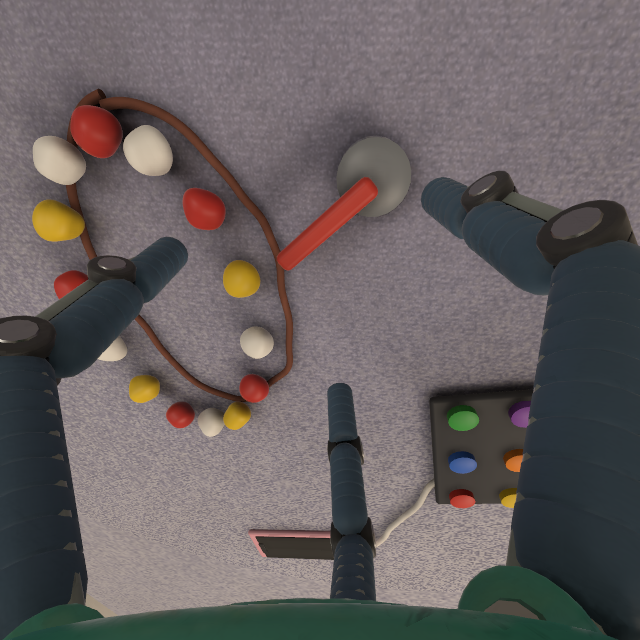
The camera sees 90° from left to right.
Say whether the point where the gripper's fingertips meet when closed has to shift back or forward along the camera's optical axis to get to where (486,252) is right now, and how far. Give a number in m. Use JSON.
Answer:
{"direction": "back", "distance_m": 0.079}

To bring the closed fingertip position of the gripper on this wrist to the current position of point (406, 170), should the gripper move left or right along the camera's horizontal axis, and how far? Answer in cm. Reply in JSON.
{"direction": "right", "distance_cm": 5.2}

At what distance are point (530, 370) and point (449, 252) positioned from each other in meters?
0.13

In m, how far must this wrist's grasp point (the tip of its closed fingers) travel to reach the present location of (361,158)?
0.08

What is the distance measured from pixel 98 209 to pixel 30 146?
0.05 m

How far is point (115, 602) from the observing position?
0.73 meters

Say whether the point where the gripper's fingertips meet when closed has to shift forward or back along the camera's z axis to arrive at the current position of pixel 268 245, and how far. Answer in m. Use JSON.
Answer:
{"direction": "forward", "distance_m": 0.072}

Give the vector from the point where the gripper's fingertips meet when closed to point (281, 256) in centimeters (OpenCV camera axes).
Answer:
(-2.2, -2.6, 3.8)

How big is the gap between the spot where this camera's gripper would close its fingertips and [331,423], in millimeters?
73

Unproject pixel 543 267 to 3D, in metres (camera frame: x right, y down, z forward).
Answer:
(0.049, -0.011, 0.070)

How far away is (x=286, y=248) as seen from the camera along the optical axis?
0.20 metres

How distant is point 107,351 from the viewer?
27.5 cm

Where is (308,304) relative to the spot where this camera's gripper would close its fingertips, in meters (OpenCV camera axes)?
(-0.007, 0.002, 0.095)

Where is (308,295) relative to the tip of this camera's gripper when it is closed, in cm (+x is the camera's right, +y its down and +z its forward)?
(-0.7, -0.5, 9.1)

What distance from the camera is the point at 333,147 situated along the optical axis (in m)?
0.20

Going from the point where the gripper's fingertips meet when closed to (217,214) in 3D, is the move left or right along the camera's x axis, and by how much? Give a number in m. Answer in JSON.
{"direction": "left", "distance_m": 0.064}

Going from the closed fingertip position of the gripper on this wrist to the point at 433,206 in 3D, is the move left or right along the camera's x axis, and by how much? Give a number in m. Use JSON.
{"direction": "right", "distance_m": 0.047}

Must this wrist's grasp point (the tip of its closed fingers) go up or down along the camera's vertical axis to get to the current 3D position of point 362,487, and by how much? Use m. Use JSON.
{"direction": "down", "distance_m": 0.092}

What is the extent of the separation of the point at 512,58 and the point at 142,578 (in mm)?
920

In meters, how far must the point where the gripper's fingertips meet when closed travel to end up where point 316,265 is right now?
0.08
